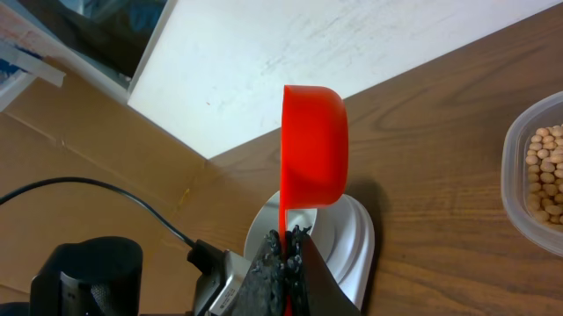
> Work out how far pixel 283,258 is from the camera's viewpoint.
Approximately 8 cm.
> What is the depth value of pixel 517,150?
I'd say 19 cm.
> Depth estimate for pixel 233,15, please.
It's roughly 51 cm from the lens.
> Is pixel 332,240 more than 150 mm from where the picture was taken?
Yes.
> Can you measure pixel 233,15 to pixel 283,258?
About 52 cm.
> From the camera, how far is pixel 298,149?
10 cm, roughly.
